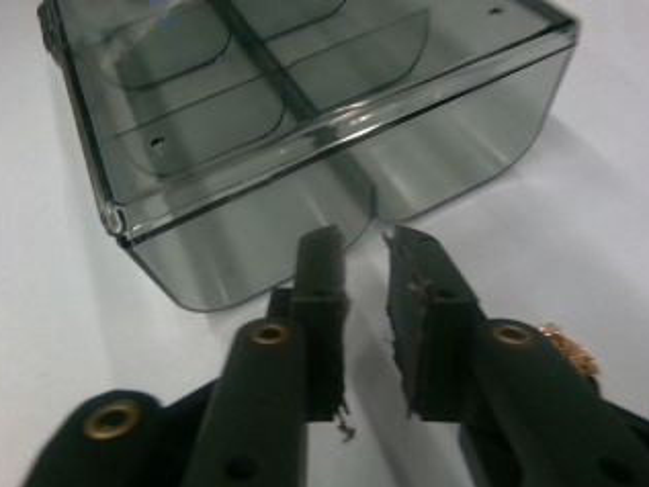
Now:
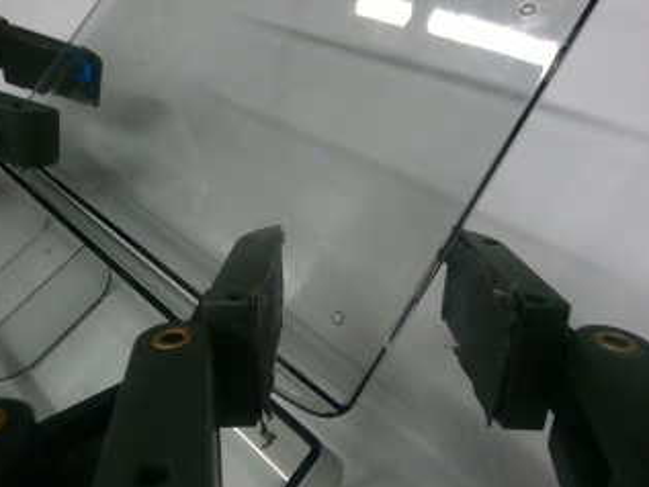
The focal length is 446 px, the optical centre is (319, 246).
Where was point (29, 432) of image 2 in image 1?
on the gripper
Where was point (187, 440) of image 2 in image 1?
on the gripper
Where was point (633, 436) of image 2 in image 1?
on the gripper
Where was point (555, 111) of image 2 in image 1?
out of view
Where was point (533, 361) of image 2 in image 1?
on the gripper
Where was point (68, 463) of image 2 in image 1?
on the gripper
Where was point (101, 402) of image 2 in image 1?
on the gripper
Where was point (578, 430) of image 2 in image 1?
on the gripper
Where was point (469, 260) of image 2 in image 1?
on the gripper
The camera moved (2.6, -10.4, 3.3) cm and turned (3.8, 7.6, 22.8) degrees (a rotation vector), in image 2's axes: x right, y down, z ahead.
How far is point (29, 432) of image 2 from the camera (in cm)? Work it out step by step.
In image 1: it moves with the camera, so can't triangulate
Depth ≈ 5.3 cm
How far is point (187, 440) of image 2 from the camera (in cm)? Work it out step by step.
In image 1: it moves with the camera, so can't triangulate
Depth ≈ 5.0 cm
